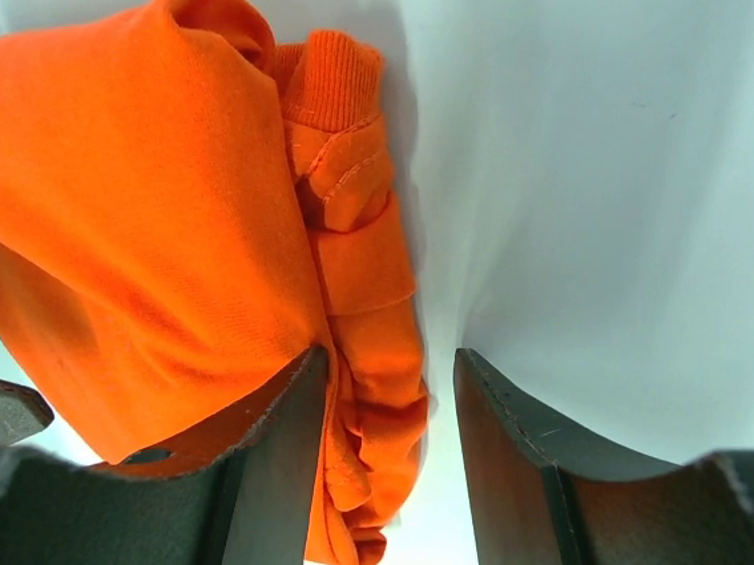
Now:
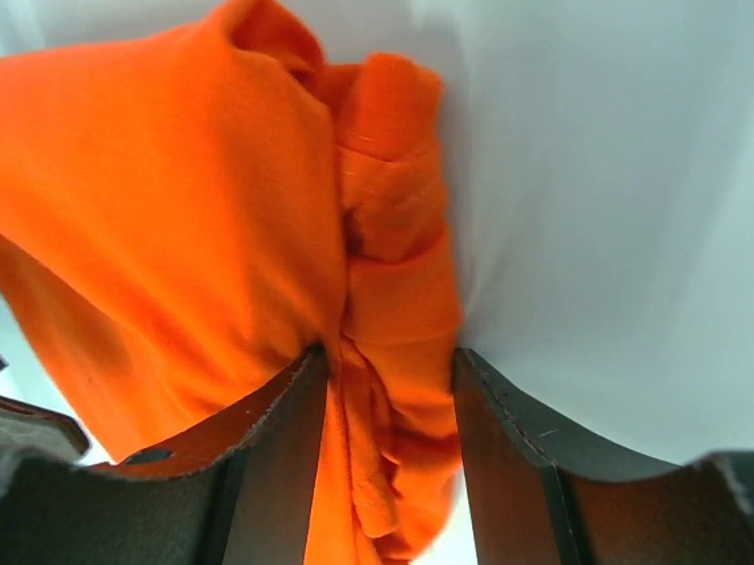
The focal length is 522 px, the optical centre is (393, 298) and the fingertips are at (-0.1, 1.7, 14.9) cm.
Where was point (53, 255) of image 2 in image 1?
[21, 239]
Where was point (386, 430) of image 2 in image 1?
[350, 403]
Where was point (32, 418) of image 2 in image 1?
out of view
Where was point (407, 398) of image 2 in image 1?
[367, 367]
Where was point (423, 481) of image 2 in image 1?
[387, 450]
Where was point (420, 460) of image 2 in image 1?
[383, 430]
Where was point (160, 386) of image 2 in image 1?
[133, 360]
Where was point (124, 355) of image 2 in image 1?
[92, 334]
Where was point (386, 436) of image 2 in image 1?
[350, 410]
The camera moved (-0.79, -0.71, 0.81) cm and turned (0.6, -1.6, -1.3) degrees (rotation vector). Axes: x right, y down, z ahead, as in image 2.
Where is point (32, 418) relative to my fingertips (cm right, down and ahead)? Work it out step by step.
In image 1: out of view, so can't triangulate
Depth ≈ 13.7 cm
Right of the camera = (x - centre x) × depth / focal length = (32 - 393) × 13.7 / 522 = -9.5 cm
Down from the camera = (y - centre y) × depth / focal length = (418 - 298) × 13.7 / 522 = 3.1 cm
Offset = (right, down, depth) - fingertips = (-9.5, 3.1, 13.7) - (-0.1, 1.7, 14.9) = (-9.4, 1.4, -1.2) cm
Between the fingers? no
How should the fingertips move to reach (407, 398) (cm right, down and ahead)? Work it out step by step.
In image 1: (367, 367)
Lens distortion: small
With the camera's turn undone = (367, 367) rotated by (-0.6, 1.6, 1.3) degrees = (380, 372)
Parallax in x = 380 - 407 = -27 px
Pixels from centre = 380 - 393 = -13 px
Depth = (focal length × move right - pixels from centre × move ahead) / parallax = (522 × (-0.79) - (-13) × 0.81) / (-27) = (-412.38 - (-10.53)) / (-27) = -401.85 / (-27) = 14.9 cm
Right of the camera = (x - centre x) × depth / focal length = (407 - 393) × 14.9 / 522 = 0.4 cm
Down from the camera = (y - centre y) × depth / focal length = (398 - 298) × 14.9 / 522 = 2.9 cm
Offset = (right, down, depth) - fingertips = (0.4, 2.9, 14.9) - (-0.1, 1.7, 14.9) = (0.5, 1.2, 0.0) cm
Between the fingers? yes
